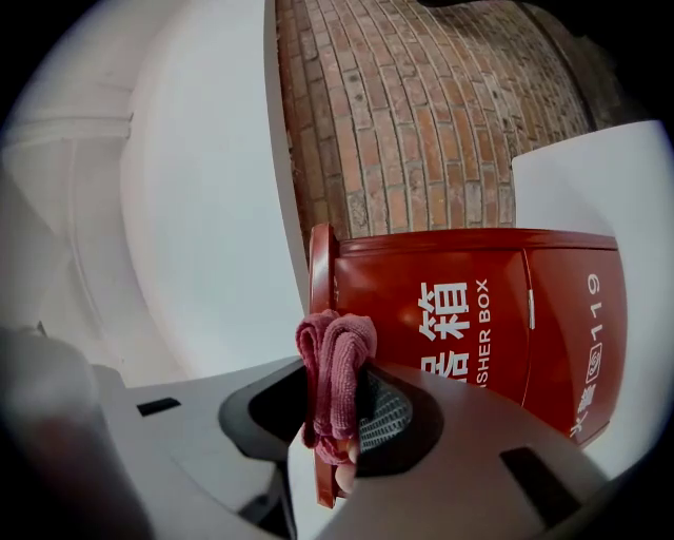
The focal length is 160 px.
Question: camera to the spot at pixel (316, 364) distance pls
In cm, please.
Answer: 9.1

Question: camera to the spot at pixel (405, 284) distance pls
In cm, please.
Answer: 12.7

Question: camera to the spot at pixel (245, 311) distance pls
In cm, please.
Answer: 51.3

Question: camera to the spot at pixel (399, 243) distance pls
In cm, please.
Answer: 13.6

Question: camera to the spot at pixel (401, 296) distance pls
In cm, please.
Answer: 12.7

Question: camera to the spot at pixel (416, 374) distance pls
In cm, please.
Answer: 6.8

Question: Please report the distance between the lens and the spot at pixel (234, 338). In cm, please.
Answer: 59.3

